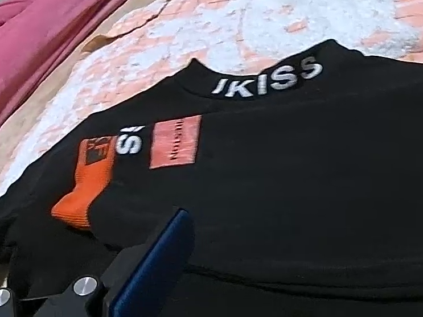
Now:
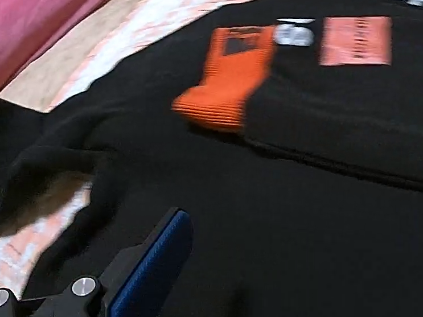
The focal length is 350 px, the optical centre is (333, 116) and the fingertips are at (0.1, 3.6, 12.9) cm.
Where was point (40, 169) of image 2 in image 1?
out of view
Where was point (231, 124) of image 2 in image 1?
[85, 225]
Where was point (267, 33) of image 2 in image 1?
[112, 144]
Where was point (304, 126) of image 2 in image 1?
[124, 227]
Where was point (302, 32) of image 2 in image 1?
[134, 140]
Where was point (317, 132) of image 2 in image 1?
[132, 231]
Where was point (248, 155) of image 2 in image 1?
[101, 249]
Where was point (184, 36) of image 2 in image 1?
[65, 145]
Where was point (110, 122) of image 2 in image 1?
[16, 225]
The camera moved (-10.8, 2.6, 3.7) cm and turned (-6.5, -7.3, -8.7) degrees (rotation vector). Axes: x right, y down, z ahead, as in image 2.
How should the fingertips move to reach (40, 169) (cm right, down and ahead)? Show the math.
In image 1: out of view, so can't triangulate
Depth by eye ≈ 18.3 cm
Right of the camera ≈ -21.0 cm
Down from the camera ≈ 3.8 cm
From the fingertips = (right, down, depth) - fingertips = (-21.0, 3.8, 18.3) - (0.1, 3.6, 12.9) = (-21.1, 0.2, 5.4) cm
Between the fingers? no
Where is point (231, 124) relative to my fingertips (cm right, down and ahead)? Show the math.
In image 1: (85, 225)
Lens distortion: too large to triangulate
Depth by eye ≈ 19.6 cm
Right of the camera ≈ -5.9 cm
Down from the camera ≈ 0.5 cm
From the fingertips = (right, down, depth) - fingertips = (-5.9, 0.5, 19.6) - (0.1, 3.6, 12.9) = (-6.0, -3.1, 6.7) cm
Between the fingers? no
